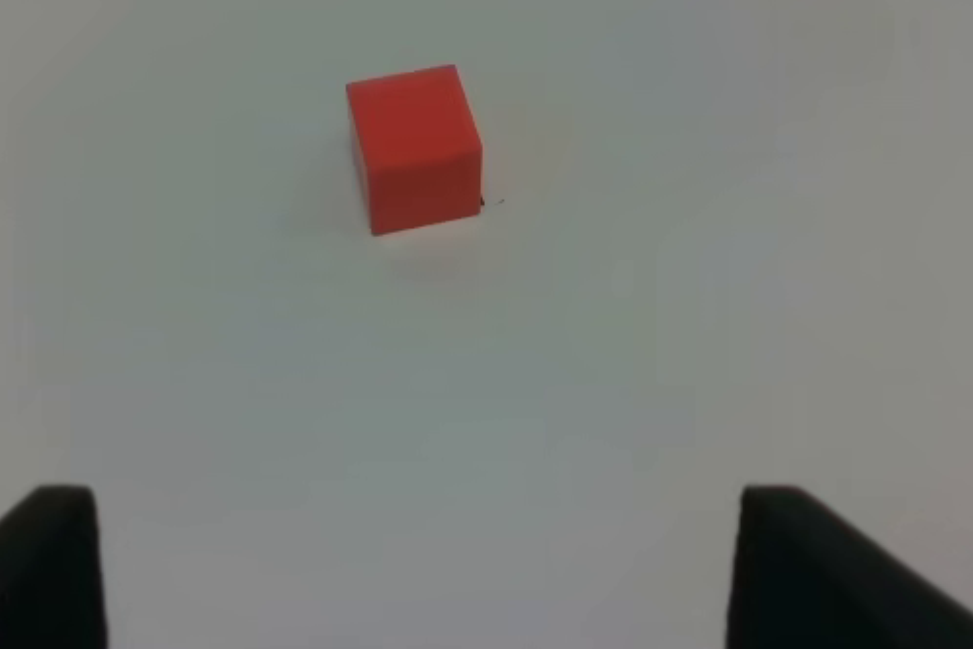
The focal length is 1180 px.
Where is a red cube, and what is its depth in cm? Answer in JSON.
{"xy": [415, 135], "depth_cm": 40.3}
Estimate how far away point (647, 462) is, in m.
0.37
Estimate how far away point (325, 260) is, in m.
0.42
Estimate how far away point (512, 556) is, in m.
0.35
